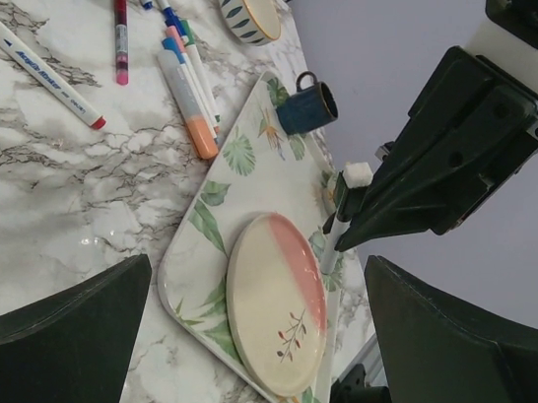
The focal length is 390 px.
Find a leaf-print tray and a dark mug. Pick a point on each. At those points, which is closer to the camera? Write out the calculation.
Leaf-print tray: at (263, 172), depth ≈ 51.7 cm
Dark mug: at (308, 109), depth ≈ 58.2 cm
Comparison: 51.7 < 58.2
Answer: leaf-print tray
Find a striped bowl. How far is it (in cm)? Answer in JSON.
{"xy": [247, 8], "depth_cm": 50.2}
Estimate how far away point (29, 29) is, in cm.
28.0
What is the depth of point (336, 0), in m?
0.839
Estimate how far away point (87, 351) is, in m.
0.102
